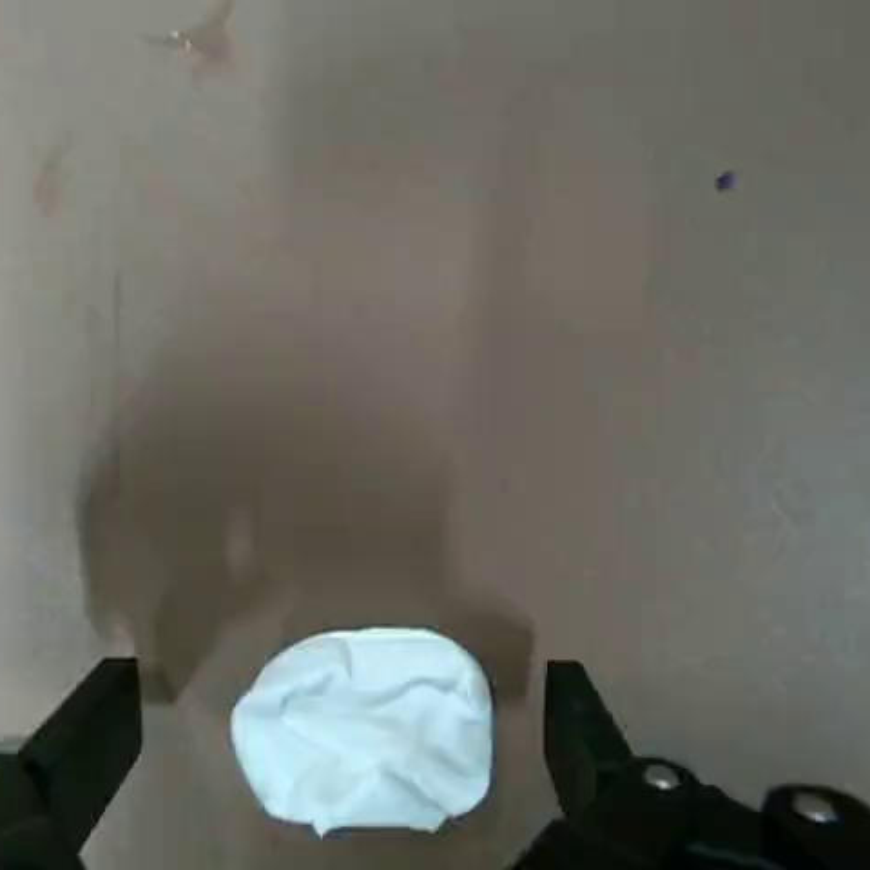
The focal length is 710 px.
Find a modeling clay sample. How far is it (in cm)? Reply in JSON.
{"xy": [365, 724], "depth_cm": 13.4}
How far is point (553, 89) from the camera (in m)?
0.124
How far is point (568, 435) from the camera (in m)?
0.137
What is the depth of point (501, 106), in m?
0.125
